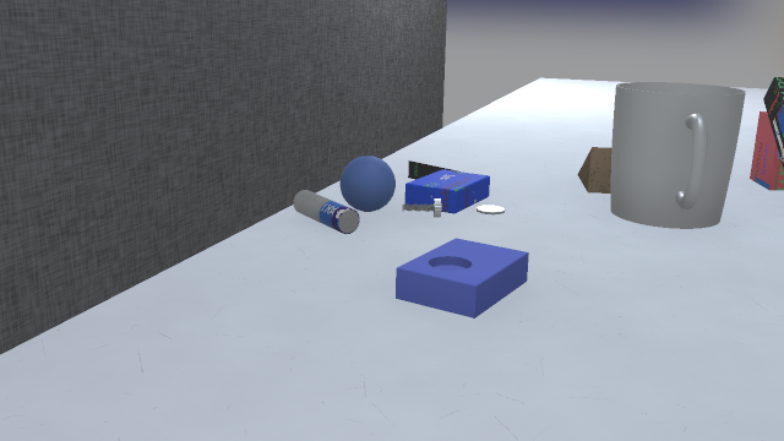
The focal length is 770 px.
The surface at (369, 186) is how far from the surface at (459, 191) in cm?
About 7.3 cm.
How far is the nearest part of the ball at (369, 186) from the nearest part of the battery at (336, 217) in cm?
About 1.7 cm.
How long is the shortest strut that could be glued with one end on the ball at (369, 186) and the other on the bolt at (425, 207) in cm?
About 1.1 cm.
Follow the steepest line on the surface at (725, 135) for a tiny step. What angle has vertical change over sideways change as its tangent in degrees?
About 88°.
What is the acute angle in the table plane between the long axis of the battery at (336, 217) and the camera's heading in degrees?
About 35°.
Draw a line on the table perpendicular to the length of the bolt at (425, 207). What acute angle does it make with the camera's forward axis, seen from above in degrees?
About 1°.
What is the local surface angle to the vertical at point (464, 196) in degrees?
About 0°.
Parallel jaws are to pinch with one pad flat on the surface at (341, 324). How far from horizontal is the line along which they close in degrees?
About 90°.
